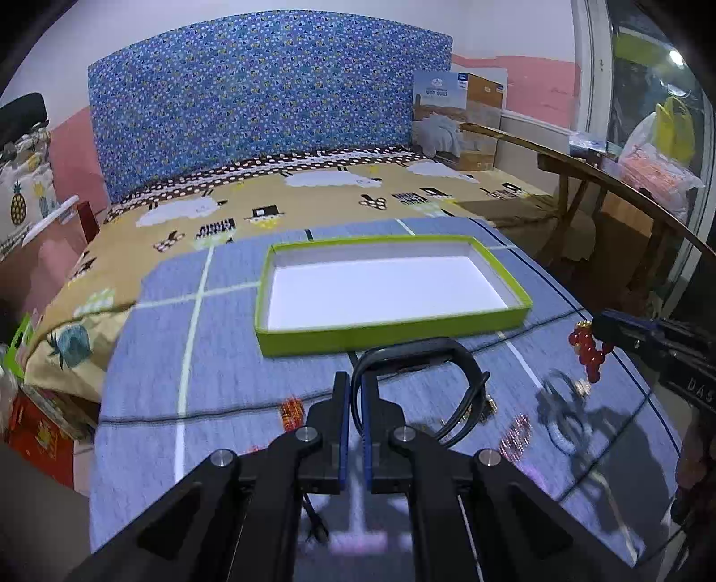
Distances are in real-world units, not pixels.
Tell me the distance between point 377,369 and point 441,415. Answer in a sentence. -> I'd say 0.106 meters.
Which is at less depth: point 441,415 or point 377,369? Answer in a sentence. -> Pretty sure it's point 377,369.
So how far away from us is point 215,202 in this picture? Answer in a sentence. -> I'd say 0.760 meters.
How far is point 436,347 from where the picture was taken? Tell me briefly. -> Approximately 0.125 meters.
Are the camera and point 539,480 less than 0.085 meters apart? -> No
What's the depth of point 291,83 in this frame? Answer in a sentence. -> Its depth is about 0.960 meters.
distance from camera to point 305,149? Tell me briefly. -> Maybe 1.221 meters.
